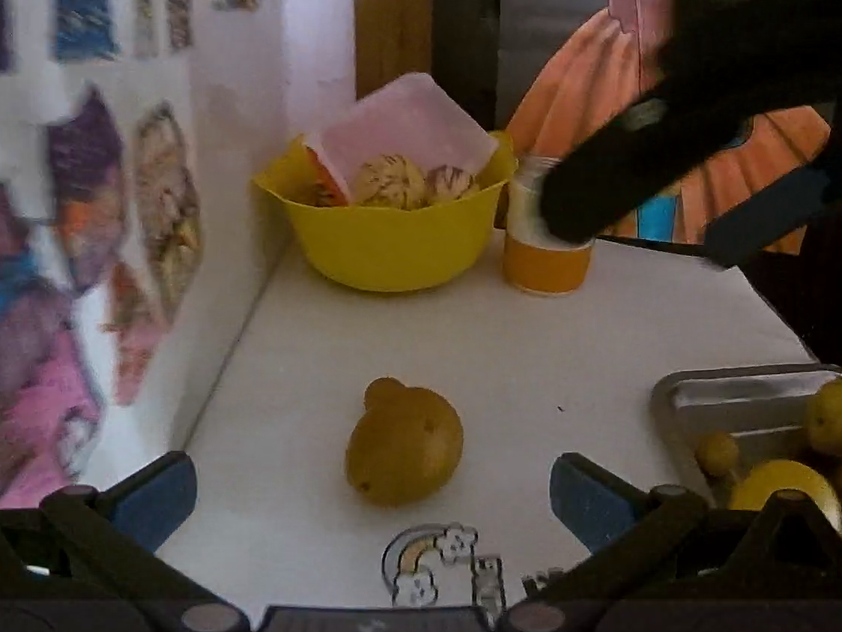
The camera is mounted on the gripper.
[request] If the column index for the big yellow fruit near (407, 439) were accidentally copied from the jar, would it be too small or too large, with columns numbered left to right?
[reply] too large
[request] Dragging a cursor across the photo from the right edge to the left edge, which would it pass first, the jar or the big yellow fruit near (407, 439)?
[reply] the jar
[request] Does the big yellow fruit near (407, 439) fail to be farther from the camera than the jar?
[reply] yes
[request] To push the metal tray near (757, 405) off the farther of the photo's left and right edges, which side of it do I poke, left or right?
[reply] right
